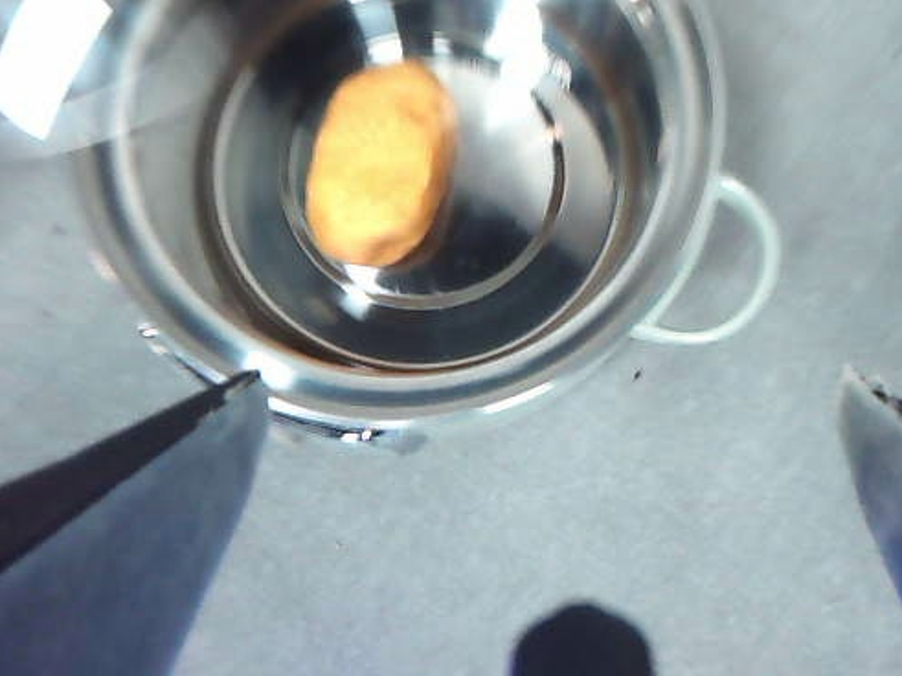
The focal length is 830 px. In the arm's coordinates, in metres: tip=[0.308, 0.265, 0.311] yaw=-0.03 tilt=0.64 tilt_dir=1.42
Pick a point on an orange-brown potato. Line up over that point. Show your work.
Orange-brown potato: at (383, 162)
Spot straight below the gripper: (509, 437)
Gap right in the picture ≈ -0.057 m
Gap up in the picture ≈ 0.102 m
Picture right, in the arm's axes = (cos(yaw), sin(yaw)) = (cos(-0.03), sin(-0.03)) = (1.000, -0.030)
Picture up, in the arm's axes = (-sin(yaw), cos(yaw)) = (0.030, 1.000)
Move = gap right · picture right + gap up · picture up = -0.057 · (1.000, -0.030) + 0.102 · (0.030, 1.000) = (-0.054, 0.104) m
New position = tip + move = (0.308, 0.265) + (-0.054, 0.104) = (0.254, 0.369) m
Length of the move = √((-0.054)² + 0.104²) = 0.117 m
Lined up already (within 0.02 m)? 0.117 ≥ 0.02, so no
